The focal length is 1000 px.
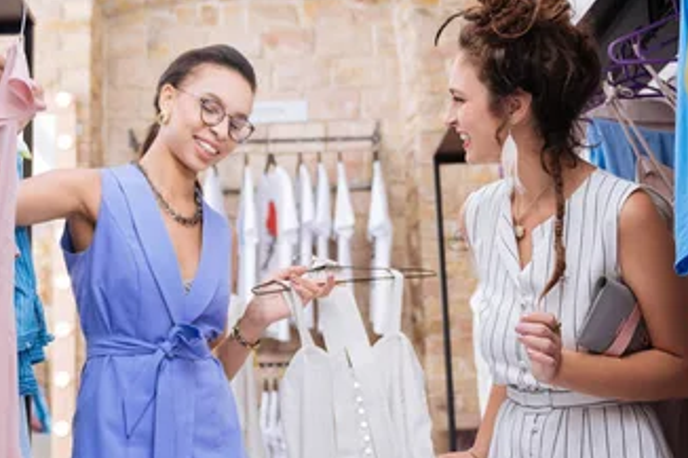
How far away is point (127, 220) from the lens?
71.5 inches

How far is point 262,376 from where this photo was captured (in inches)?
205

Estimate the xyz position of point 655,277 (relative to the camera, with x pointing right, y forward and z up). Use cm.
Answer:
(47, 156, -7)

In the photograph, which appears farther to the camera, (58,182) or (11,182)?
(58,182)

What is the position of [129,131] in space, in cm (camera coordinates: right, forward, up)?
(-122, 560, 55)

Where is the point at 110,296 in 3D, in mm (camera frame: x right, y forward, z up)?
(-422, 1780, -122)

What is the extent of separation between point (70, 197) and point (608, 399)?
0.99 m

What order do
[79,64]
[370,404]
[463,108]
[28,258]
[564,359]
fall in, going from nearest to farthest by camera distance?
[564,359] < [463,108] < [28,258] < [370,404] < [79,64]

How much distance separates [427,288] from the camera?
5.39m

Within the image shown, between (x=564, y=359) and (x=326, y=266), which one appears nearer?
(x=564, y=359)

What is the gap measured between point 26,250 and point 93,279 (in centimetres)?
42

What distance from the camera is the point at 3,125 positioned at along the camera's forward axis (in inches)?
59.3

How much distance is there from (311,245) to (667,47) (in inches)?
117

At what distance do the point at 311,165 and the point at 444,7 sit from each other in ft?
3.87

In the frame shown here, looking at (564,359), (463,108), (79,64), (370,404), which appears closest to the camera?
(564,359)

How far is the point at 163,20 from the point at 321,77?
101cm

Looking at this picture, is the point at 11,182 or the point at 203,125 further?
the point at 203,125

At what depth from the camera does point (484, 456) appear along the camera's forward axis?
6.70ft

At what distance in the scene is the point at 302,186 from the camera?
17.3 feet

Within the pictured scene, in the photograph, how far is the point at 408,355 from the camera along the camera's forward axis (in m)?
2.66

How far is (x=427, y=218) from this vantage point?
5.45 metres

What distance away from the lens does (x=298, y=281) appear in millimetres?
2335

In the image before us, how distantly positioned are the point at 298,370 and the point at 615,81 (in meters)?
1.05
